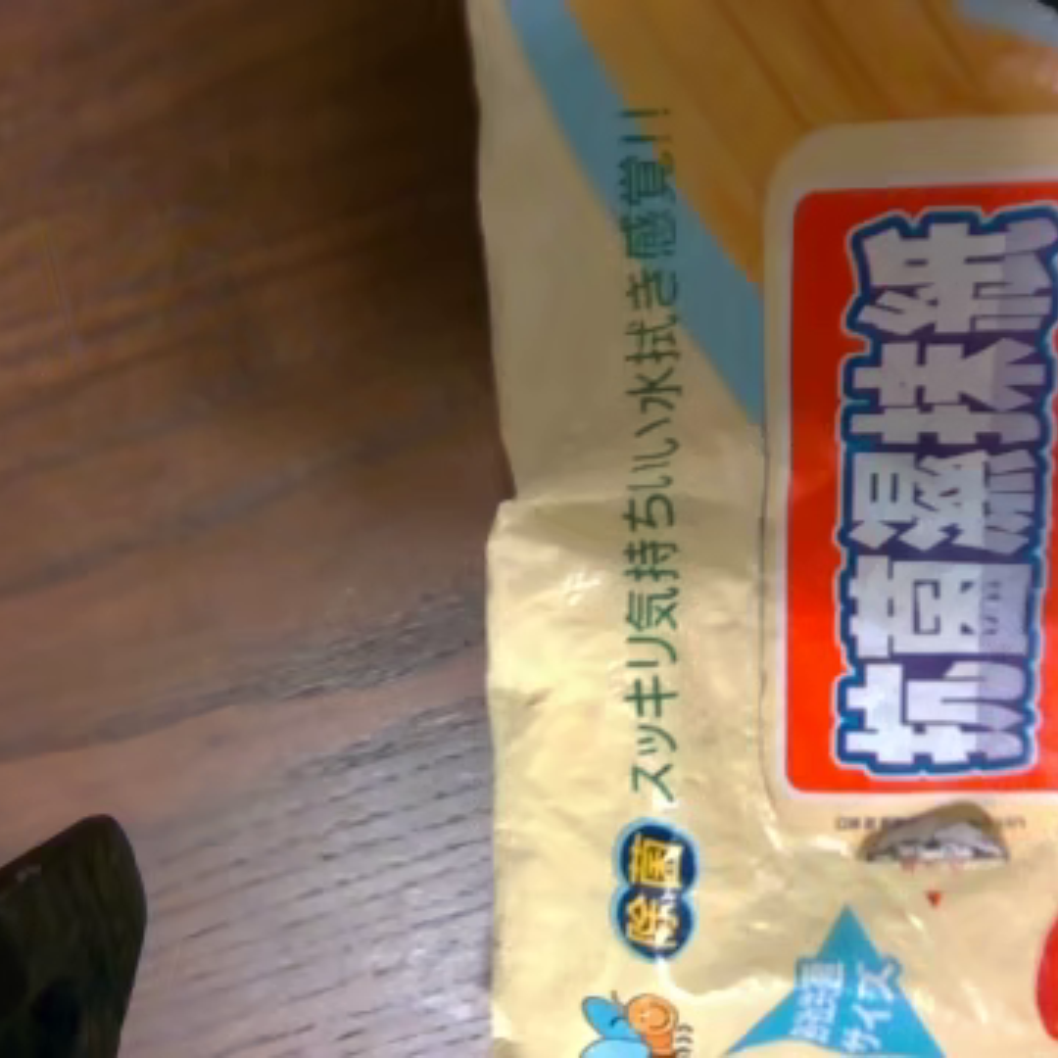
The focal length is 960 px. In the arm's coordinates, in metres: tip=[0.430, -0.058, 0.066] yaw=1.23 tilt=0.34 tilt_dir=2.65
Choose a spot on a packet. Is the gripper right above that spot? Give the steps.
Packet: pixel (930, 245)
Spot straight below the gripper: (581, 744)
Error right in the image ≈ 0.043 m
Error up in the image ≈ 0.068 m
Image right, in the arm's axes = (cos(yaw), sin(yaw)) = (cos(1.23), sin(1.23)) = (0.334, 0.942)
Image up, in the arm's axes = (-sin(yaw), cos(yaw)) = (-0.942, 0.334)
Move = error right × image right + error up × image up = 0.043 × (0.334, 0.942) + 0.068 × (-0.942, 0.334) = (-0.050, 0.063) m
New position = tip + move = (0.430, -0.058) + (-0.050, 0.063) = (0.380, 0.005) m
Distance to move = √((-0.050)² + 0.063²) = 0.080 m
Lined up (within 0.02 m)? 0.080 ≥ 0.02, so no
